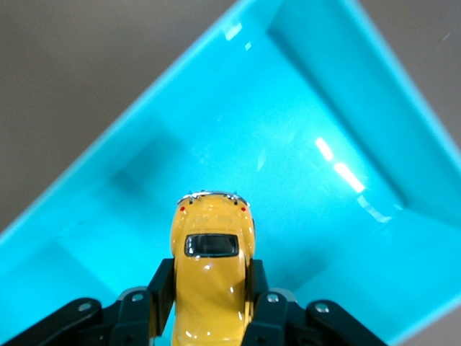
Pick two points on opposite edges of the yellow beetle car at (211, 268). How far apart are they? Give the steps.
True size ≈ 3.8 cm
Endpoints: (174, 268), (248, 268)
Apparent size = 248 - 174 = 74 px
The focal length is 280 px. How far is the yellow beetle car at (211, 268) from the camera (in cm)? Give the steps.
Depth = focal length * true size / apparent size = 280 * 3.8 / 74 = 14.4 cm
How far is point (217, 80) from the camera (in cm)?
25.1
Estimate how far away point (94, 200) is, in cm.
27.4
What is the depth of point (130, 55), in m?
0.25
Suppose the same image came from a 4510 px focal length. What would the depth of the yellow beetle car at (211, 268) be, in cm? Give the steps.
Depth = focal length * true size / apparent size = 4510 * 3.8 / 74 = 231.6 cm
